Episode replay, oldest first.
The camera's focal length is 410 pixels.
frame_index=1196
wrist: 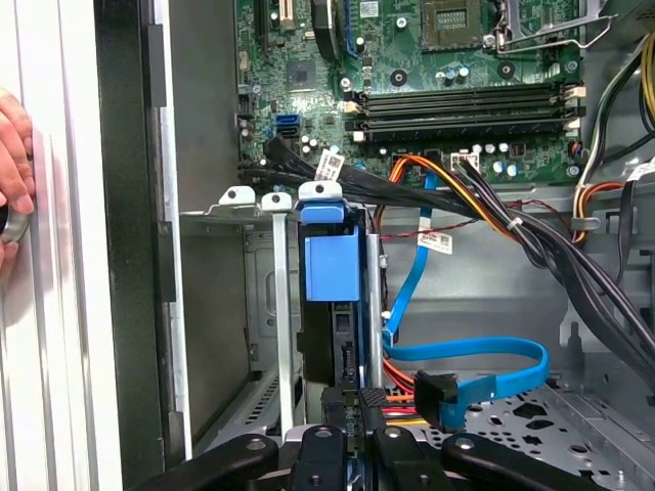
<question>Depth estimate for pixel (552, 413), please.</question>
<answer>255 millimetres</answer>
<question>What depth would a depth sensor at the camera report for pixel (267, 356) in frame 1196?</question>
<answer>323 millimetres</answer>
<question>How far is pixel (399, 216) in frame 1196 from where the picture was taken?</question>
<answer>309 millimetres</answer>
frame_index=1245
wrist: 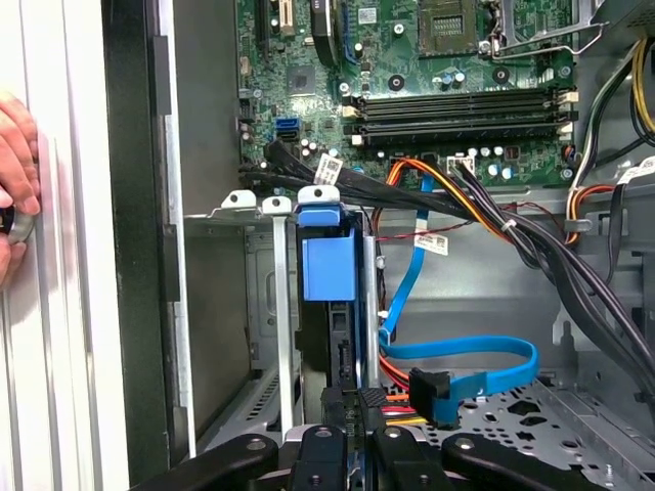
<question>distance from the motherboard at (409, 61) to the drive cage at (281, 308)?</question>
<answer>220 millimetres</answer>
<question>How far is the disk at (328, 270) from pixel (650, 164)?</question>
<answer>188 millimetres</answer>
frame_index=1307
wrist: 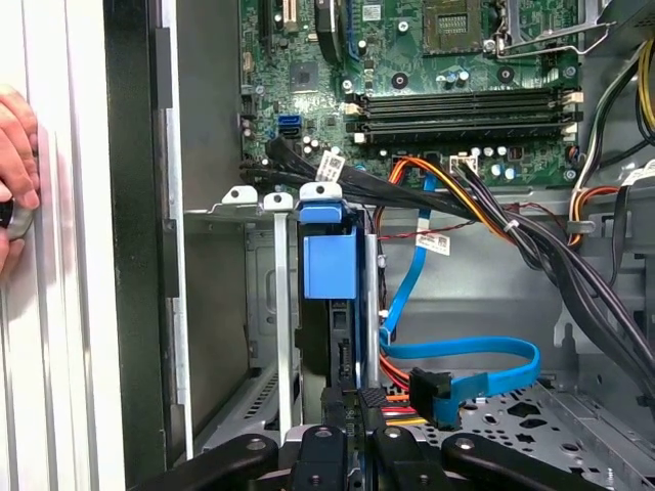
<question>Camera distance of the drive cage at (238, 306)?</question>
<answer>303 millimetres</answer>
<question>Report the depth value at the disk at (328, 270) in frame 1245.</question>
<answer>170 millimetres</answer>
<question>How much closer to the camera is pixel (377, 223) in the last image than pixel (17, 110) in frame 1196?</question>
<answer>89 millimetres</answer>
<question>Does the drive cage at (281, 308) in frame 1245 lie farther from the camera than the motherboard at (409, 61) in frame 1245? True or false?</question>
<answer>false</answer>
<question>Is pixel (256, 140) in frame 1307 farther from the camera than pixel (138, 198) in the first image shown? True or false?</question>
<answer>true</answer>
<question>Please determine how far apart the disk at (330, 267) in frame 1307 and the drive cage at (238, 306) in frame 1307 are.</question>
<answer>155 millimetres</answer>
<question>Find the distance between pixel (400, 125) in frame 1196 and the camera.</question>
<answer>280 millimetres</answer>
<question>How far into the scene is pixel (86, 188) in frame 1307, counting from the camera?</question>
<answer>350 millimetres</answer>
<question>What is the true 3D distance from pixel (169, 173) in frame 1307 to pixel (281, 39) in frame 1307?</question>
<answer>193 millimetres</answer>
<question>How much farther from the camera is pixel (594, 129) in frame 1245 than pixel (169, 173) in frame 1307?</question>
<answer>119 millimetres</answer>
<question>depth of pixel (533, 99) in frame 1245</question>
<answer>283 millimetres</answer>
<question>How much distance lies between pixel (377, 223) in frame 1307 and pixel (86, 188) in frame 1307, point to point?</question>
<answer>263 millimetres</answer>
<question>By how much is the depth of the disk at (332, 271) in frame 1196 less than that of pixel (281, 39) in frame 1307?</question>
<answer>142 millimetres</answer>
